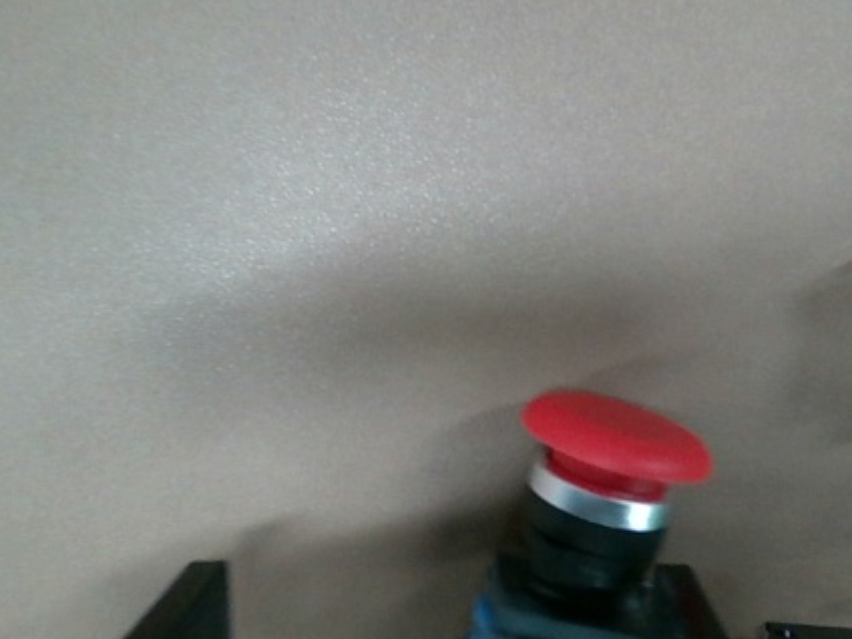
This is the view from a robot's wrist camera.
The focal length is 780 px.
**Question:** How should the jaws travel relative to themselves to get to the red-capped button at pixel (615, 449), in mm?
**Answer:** Right: 34 millimeters, up: 34 millimeters and back: 16 millimeters

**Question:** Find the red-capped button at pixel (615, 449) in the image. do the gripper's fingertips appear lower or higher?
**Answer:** Lower

